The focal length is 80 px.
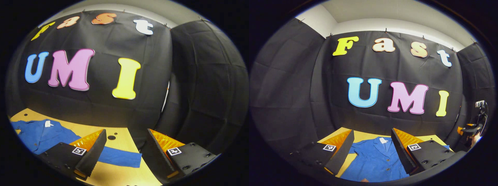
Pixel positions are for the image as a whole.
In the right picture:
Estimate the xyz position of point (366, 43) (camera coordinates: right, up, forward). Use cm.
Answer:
(-7.7, 64.9, 80.0)

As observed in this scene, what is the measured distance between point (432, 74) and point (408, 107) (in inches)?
18.97

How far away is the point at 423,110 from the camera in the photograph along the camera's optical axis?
2.272ft

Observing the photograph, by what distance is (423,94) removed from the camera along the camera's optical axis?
27.32 inches

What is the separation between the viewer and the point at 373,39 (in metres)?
0.794

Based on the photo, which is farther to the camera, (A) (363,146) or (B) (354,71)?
(B) (354,71)

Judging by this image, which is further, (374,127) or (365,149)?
(374,127)

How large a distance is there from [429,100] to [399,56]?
0.590 metres

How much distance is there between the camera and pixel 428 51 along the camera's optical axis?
2.279 feet

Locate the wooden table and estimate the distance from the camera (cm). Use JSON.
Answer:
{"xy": [361, 135], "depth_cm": 76.4}

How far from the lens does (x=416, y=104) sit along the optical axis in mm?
706

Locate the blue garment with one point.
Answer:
(375, 161)

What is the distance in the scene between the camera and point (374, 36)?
79.7 cm

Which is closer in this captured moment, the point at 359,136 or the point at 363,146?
the point at 363,146

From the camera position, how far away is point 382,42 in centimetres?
78.1

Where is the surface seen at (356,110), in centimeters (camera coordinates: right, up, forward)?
(-18.0, -20.0, 82.0)

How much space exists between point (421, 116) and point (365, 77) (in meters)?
0.732

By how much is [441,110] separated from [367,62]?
965 mm

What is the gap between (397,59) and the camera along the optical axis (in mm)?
744
